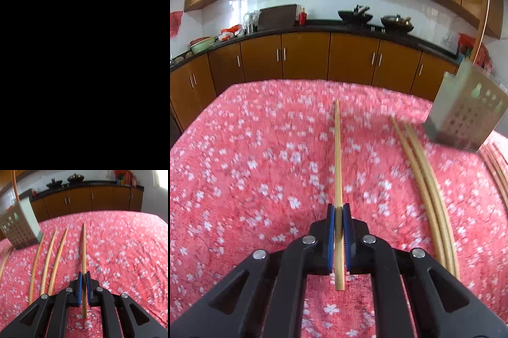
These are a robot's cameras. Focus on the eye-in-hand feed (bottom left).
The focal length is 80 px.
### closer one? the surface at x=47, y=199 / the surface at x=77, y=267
I'd say the surface at x=77, y=267.

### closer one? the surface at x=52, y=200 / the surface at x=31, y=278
I'd say the surface at x=31, y=278.

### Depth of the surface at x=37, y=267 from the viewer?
Roughly 6.3 inches from the viewpoint.

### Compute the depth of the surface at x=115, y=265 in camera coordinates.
Roughly 5.6 inches.

